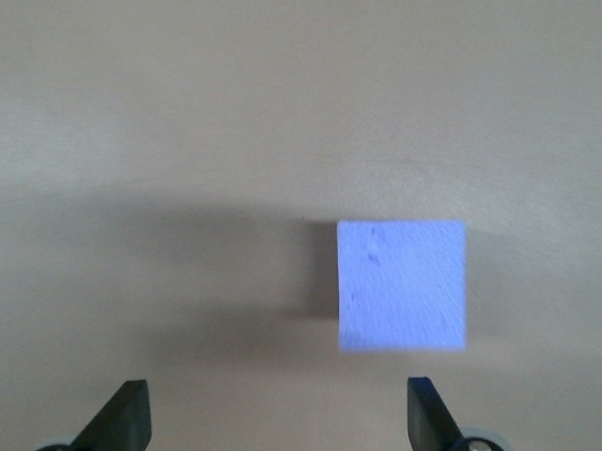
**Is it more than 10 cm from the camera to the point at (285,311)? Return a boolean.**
true

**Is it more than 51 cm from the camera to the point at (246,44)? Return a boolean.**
false

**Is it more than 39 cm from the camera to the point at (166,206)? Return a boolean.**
false

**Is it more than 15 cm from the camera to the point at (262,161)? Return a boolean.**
true

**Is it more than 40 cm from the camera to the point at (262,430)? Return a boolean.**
false

